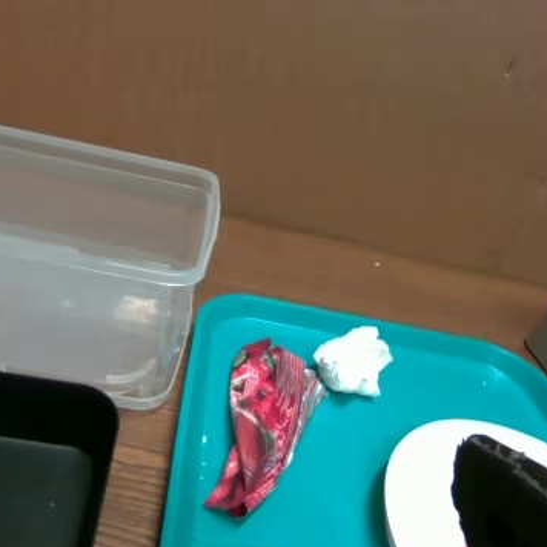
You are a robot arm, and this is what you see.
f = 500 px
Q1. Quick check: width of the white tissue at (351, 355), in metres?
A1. Approximately 0.056 metres.

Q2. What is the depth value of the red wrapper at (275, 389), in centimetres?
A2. It's about 33.5 centimetres away.

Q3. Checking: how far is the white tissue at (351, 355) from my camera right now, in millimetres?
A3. Close to 367 millimetres.

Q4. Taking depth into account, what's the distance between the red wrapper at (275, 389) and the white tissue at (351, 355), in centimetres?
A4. Around 6.9 centimetres.

